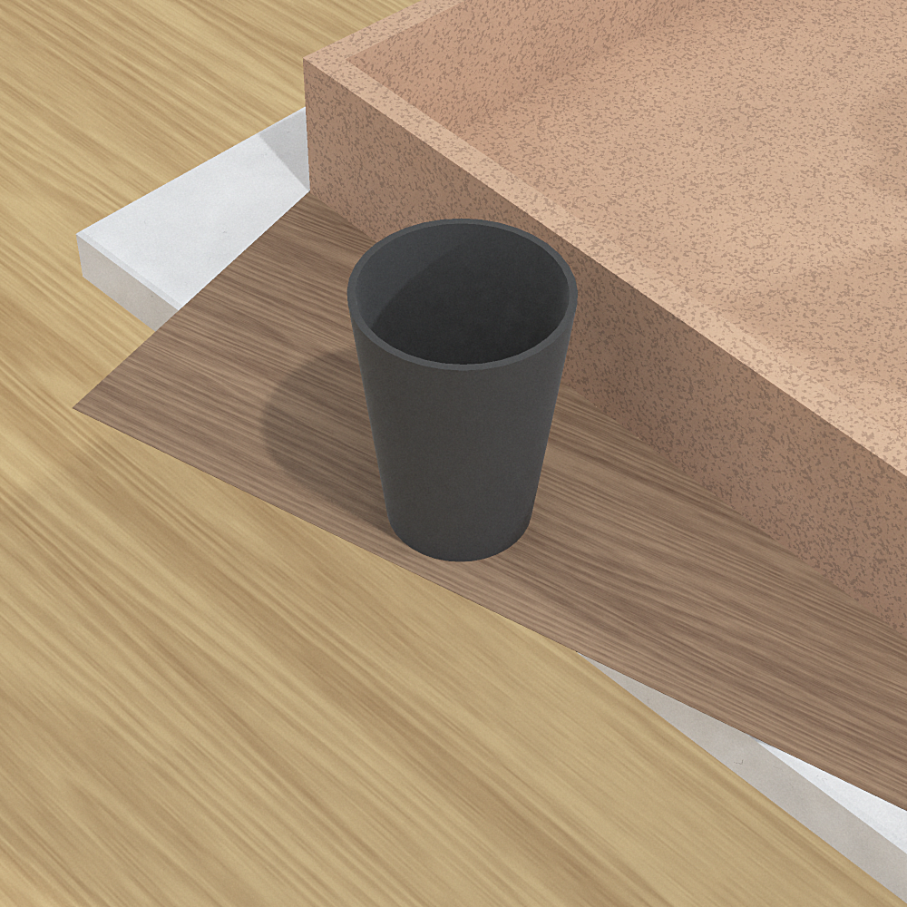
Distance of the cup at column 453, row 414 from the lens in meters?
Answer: Roughly 0.70 m
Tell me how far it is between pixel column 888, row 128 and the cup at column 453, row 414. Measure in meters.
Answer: Roughly 0.37 m
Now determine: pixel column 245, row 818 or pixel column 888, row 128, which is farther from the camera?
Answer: Pixel column 245, row 818
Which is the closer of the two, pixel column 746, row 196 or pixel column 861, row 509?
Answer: Pixel column 861, row 509
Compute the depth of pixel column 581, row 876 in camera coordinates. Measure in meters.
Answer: Roughly 1.44 m
